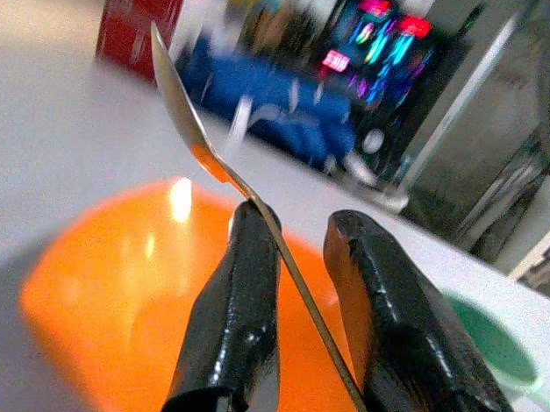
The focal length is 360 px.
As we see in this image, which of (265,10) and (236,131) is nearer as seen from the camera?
(236,131)

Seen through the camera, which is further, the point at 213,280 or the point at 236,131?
the point at 236,131

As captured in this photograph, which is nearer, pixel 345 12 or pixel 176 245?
pixel 176 245

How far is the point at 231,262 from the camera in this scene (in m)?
0.07

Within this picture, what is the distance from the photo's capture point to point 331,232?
9.5 centimetres

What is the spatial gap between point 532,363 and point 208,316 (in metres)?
0.27

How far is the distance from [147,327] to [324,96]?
24.49 inches

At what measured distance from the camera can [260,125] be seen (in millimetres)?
667

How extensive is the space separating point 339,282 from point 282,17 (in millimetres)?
1139

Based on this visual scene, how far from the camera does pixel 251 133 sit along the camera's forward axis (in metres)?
0.68

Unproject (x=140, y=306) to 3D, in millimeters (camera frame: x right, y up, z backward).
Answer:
(-88, -65, -231)

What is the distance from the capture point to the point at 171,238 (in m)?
0.27

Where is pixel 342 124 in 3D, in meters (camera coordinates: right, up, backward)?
(0.138, 0.166, -0.722)

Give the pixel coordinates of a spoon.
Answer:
(182,113)

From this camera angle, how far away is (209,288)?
66 millimetres

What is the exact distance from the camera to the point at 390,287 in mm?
63

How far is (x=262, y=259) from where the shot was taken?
0.07m

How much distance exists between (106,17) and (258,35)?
0.45 m
